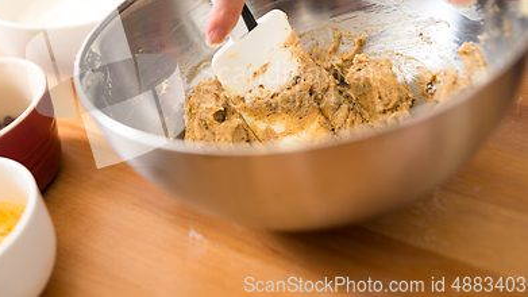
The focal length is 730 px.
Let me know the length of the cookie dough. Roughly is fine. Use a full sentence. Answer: At full length, the cookie dough measures close to 17 centimetres.
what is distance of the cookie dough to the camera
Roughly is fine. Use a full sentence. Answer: The cookie dough lies at roughly 41 centimetres from the camera.
